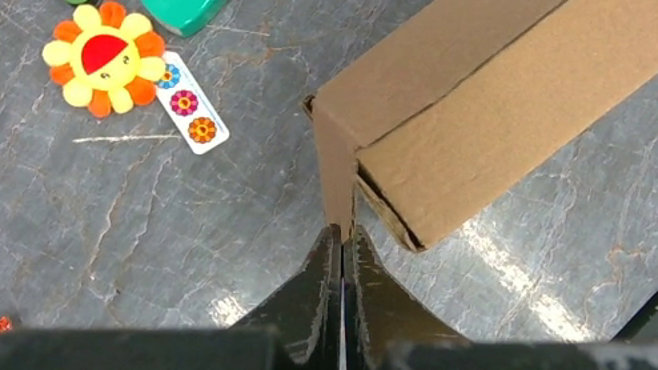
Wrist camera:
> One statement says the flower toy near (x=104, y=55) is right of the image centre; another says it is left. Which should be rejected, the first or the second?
the first
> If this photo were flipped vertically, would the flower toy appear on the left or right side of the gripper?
left
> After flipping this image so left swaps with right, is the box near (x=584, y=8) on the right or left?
left
